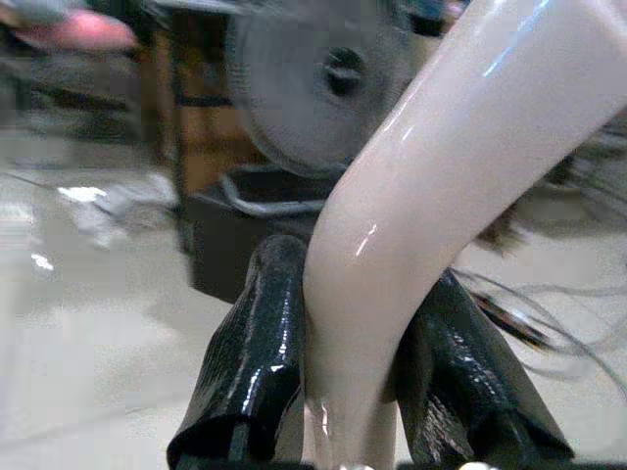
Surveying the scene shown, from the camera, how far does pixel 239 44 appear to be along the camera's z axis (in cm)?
69.4

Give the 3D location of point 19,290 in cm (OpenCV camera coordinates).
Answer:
(-70.4, 14.5, 94.1)

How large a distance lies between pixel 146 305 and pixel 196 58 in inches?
23.95

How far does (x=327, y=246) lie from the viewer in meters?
0.064

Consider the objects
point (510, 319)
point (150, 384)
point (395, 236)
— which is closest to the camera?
point (395, 236)

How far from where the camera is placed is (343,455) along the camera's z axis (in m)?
0.079

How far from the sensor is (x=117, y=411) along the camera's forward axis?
76.8 cm

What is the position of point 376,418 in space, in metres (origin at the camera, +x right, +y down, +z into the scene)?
(0.012, 0.035, 0.074)

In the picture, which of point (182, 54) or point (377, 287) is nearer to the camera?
point (377, 287)

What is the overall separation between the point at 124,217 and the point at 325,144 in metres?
0.693

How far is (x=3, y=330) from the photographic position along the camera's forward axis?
85.5cm

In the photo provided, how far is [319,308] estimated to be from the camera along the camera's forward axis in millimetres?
66

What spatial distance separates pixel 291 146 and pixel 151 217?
2.044 feet

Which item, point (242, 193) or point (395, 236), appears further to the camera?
point (242, 193)

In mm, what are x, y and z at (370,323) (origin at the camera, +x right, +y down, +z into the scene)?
(9, 15, 64)

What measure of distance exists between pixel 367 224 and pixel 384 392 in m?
0.032

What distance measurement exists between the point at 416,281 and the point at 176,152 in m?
1.015

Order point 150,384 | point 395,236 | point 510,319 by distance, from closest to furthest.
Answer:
point 395,236
point 150,384
point 510,319

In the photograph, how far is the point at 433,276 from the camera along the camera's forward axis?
6.2cm

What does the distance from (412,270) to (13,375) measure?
996 mm

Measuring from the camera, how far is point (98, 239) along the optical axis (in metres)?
1.135

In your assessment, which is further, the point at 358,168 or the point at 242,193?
the point at 242,193

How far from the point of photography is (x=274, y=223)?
2.789 feet
